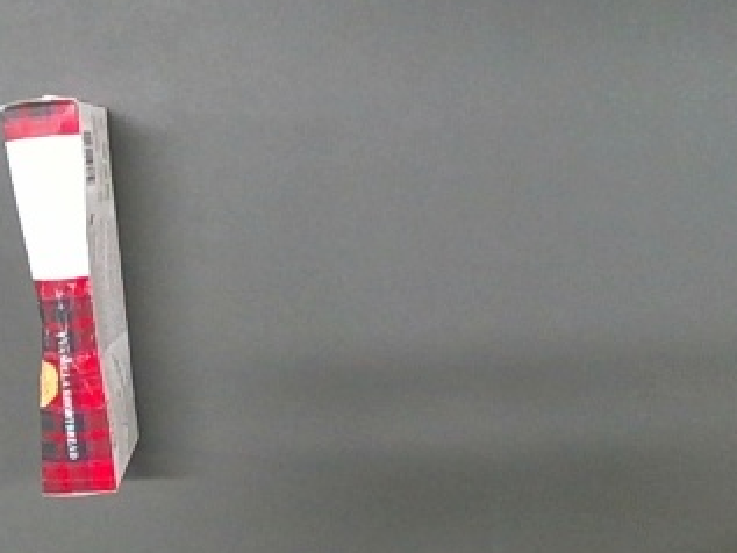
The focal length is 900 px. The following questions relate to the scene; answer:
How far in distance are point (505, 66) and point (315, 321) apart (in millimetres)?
182

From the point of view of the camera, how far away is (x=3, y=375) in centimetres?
51.8

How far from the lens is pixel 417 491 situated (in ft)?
1.860

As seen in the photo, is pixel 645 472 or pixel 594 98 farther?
pixel 645 472

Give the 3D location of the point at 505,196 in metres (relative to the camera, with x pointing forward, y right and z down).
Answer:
(0.539, 0.078, -0.046)

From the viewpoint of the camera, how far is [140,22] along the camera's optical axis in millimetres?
495

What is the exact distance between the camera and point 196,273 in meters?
0.522

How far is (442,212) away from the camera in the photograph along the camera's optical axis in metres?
0.536

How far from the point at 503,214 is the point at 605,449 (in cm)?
16.2

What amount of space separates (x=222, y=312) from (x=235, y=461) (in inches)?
3.70

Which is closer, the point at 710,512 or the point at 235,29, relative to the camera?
the point at 235,29

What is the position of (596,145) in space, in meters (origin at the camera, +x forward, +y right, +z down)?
(0.540, 0.128, -0.075)

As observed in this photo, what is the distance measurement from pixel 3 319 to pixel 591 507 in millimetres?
381

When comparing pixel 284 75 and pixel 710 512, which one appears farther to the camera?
pixel 710 512

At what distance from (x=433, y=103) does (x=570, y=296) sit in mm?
141

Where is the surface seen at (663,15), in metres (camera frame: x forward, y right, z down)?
(0.532, 0.163, -0.146)

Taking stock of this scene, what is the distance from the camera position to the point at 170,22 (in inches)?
19.56

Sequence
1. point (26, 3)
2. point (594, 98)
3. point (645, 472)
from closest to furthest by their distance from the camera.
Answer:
point (26, 3) → point (594, 98) → point (645, 472)

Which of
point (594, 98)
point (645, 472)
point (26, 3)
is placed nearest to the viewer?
point (26, 3)

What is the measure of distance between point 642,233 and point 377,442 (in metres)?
0.199

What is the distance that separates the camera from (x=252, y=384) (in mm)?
539

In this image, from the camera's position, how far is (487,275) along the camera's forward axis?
546 mm

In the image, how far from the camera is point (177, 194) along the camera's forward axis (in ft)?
1.681
